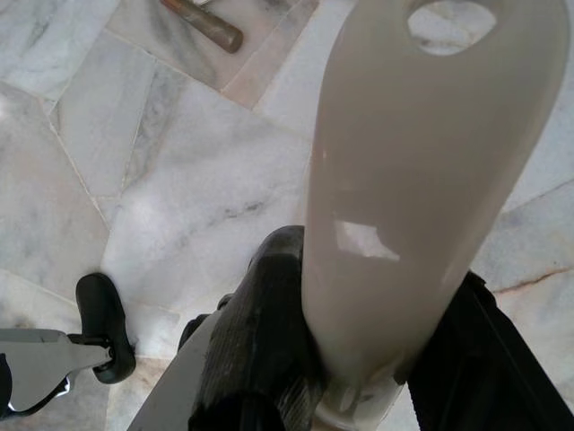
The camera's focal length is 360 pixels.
(1) i need the depth for the surface at 556,279
(Unit: cm)
Solution: 68.4
(2) i need the depth for the surface at 130,289
(Unit: cm)
Solution: 66.5
(3) i need the depth for the surface at 202,52
(Unit: cm)
Solution: 65.0
(4) i need the depth for the surface at 544,233
(Unit: cm)
Solution: 67.5
(5) i need the depth for the surface at 260,170
(Unit: cm)
Solution: 66.0
(6) i need the depth for the surface at 224,273
(Unit: cm)
Solution: 66.6
(7) the depth at the surface at 407,374, in cm?
Solution: 7.0
